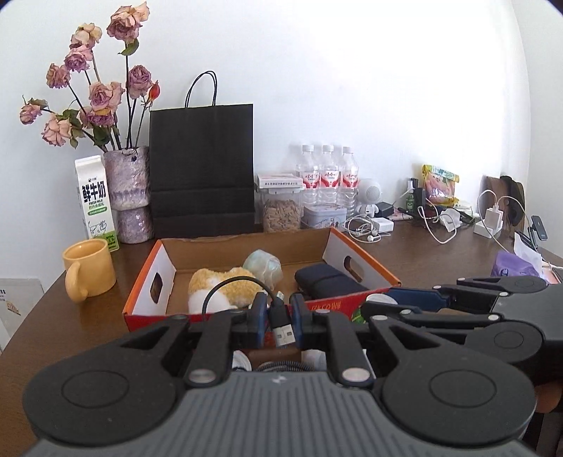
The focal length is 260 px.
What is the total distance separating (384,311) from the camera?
0.179 m

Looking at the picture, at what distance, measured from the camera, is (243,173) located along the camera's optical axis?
59.7 cm

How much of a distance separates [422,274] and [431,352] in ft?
1.515

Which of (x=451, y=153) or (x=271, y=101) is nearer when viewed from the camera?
(x=271, y=101)

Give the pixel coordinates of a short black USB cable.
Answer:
(282, 323)

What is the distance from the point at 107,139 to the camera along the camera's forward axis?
0.493 metres

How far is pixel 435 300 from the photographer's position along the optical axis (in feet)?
0.582

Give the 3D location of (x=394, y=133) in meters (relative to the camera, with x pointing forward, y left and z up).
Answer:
(0.766, -0.379, 0.337)

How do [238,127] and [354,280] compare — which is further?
[238,127]

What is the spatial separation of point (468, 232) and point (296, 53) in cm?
76.5

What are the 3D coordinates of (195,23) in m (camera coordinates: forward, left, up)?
(0.528, 0.235, 0.591)

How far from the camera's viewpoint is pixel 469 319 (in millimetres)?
119

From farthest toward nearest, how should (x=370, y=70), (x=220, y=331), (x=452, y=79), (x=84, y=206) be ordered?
(x=452, y=79) > (x=370, y=70) > (x=84, y=206) > (x=220, y=331)

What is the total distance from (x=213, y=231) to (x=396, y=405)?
2.009ft

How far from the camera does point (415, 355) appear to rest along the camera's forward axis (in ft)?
0.203

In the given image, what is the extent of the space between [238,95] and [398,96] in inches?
20.49

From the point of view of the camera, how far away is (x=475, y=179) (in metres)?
0.914

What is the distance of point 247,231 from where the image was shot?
64.4 cm

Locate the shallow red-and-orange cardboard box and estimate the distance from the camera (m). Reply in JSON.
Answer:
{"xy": [362, 271], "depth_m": 0.389}
